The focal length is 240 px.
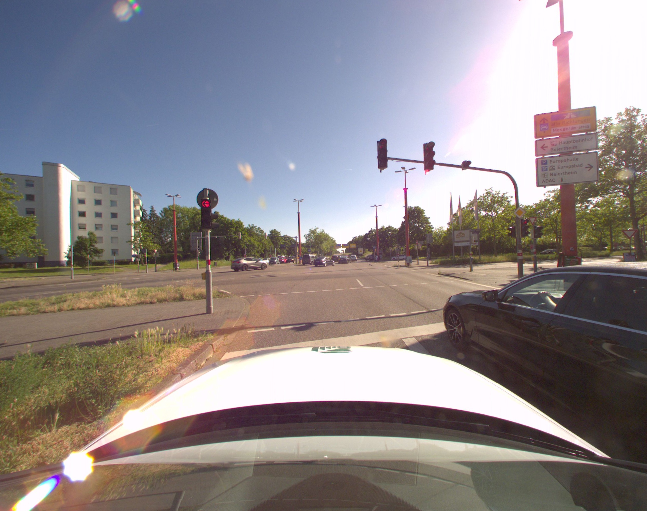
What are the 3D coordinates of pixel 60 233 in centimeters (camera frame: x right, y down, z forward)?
(-5319, -412, 4816)

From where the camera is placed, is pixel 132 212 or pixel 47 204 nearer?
pixel 47 204

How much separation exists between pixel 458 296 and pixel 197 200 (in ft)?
22.6

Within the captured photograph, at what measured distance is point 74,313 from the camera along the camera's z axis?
25.0ft

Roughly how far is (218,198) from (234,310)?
328cm

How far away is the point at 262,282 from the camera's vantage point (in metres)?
15.1

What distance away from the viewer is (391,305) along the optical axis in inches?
295

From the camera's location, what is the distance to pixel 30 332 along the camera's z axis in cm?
547

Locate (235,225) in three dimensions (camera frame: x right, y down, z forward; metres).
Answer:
(-24.47, -7.35, 64.08)

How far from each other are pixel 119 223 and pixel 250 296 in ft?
214

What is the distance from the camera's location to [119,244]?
5589 centimetres

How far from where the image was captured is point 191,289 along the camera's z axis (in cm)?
987

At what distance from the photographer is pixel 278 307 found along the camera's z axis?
7.43 metres

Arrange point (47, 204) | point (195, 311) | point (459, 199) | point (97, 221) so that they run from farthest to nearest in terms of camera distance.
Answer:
point (97, 221), point (47, 204), point (459, 199), point (195, 311)

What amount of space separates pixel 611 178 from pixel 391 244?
53.3 meters

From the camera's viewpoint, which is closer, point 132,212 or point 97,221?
point 97,221

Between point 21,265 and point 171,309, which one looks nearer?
point 171,309

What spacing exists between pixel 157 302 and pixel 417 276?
14.5 m

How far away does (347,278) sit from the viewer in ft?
52.0

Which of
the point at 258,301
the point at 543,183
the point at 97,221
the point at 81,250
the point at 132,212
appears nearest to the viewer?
the point at 258,301

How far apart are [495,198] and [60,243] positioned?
78.5 metres

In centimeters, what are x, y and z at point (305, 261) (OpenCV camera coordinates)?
(-364, 115, 3983)

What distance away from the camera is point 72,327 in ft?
19.0
